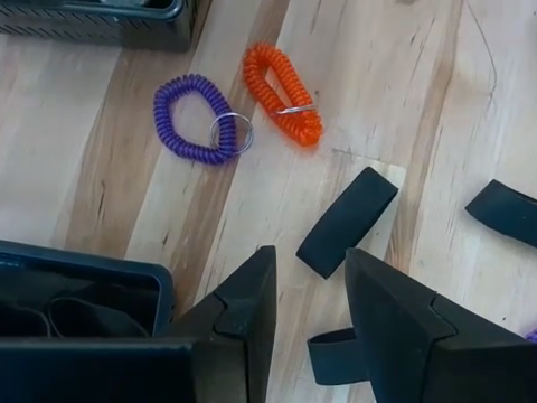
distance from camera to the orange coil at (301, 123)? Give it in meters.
0.185 meters

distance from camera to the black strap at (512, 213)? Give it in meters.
0.167 meters

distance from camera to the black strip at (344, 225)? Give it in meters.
0.179 meters

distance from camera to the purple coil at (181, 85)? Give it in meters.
0.201 meters

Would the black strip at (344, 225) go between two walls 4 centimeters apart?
yes

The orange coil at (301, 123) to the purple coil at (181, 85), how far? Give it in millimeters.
71 millimeters

